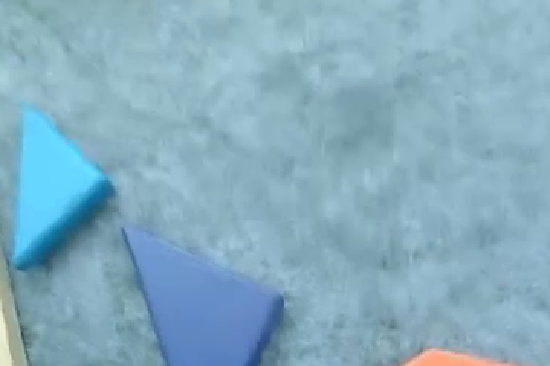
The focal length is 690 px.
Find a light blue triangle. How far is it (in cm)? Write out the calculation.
Pixel: (61, 188)
Opposite edges: (19, 188), (112, 194)
Span in pixels = sqrt((112 - 19)**2 + (194 - 188)**2) = 93 px
True span ~ 2.6 cm
Depth = focal length * true span / span in pixels = 690 * 2.6 / 93 = 19.3 cm
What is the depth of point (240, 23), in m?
0.213
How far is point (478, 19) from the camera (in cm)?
20.9
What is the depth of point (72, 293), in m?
0.199
